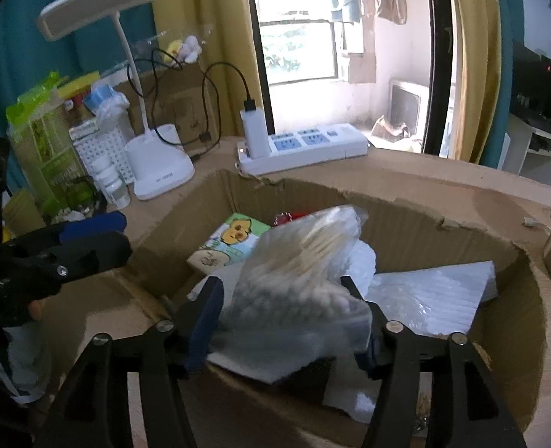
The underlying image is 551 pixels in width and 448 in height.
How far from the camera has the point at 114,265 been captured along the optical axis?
0.096 m

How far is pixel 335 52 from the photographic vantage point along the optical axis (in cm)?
174.8

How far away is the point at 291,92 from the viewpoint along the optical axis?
1959mm

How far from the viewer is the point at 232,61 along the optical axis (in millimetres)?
384

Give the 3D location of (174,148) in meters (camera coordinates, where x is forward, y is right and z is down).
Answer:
(0.335, -0.160, -0.119)

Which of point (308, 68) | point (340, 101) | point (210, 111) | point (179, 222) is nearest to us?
point (179, 222)

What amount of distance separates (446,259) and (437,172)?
0.208 metres

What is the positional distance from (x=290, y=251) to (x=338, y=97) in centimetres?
237.6

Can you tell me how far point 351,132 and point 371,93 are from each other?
2.224 m

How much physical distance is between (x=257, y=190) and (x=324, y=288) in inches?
4.71

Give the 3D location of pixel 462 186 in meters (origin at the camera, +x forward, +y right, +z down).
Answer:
(0.240, 0.253, -0.049)

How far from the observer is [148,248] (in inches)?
6.14

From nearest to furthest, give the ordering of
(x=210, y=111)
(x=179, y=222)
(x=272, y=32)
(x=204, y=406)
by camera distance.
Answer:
(x=204, y=406) < (x=179, y=222) < (x=210, y=111) < (x=272, y=32)

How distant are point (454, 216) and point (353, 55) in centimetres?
225.7

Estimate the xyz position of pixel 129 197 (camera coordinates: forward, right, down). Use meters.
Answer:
(0.317, -0.229, -0.041)

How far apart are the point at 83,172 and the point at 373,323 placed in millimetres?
467

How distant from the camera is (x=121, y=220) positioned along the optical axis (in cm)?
15.6

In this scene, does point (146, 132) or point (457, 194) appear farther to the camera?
point (146, 132)

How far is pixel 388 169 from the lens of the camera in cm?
29.1

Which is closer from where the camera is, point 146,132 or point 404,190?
point 404,190

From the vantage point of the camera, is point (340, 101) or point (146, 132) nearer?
point (146, 132)

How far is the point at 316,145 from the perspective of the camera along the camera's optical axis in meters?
0.305

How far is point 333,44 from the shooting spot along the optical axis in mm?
1687
